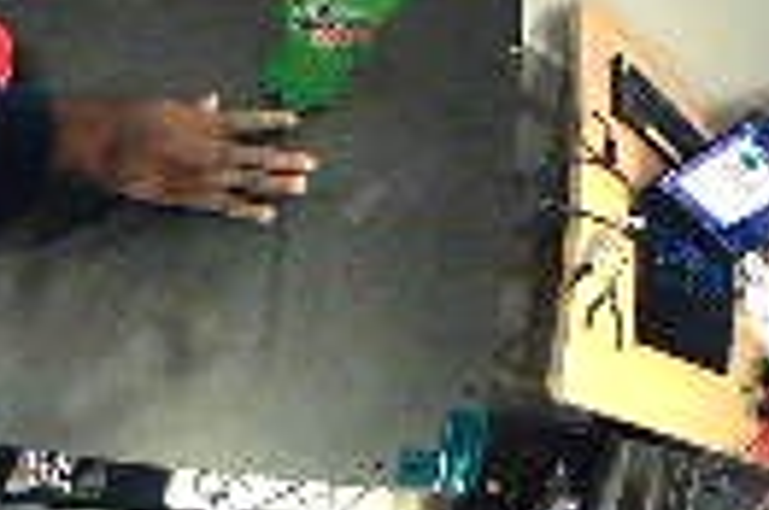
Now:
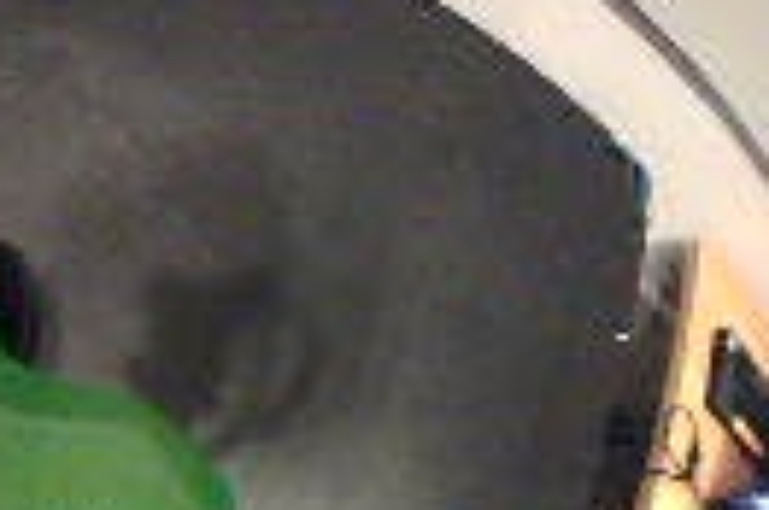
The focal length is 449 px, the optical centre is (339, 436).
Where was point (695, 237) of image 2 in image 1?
[572, 0]
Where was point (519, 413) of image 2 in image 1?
[439, 96]
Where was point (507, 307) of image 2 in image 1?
[411, 29]
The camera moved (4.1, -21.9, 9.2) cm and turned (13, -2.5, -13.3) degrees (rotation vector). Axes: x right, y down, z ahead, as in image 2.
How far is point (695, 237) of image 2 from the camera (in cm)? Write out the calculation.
Same point in image 1: (572, 0)
Lens distortion: too large to triangulate
Estimated depth ≈ 56.1 cm
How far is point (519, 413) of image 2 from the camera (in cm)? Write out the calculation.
Same point in image 1: (439, 96)
Lens distortion: too large to triangulate
Estimated depth ≈ 38.9 cm
